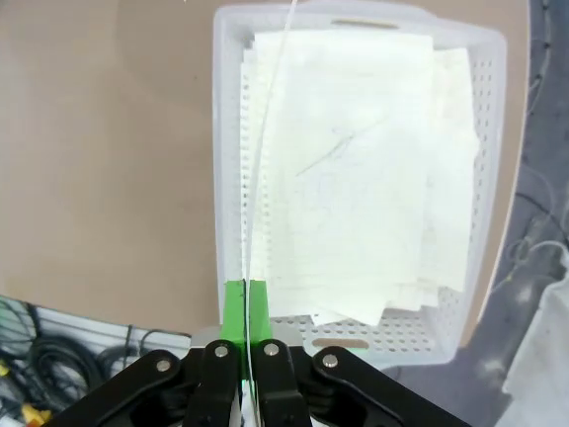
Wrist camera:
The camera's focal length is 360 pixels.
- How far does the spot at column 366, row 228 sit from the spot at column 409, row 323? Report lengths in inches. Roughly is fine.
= 4
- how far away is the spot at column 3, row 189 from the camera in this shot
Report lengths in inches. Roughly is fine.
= 14
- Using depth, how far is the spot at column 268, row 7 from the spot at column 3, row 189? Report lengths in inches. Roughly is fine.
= 15
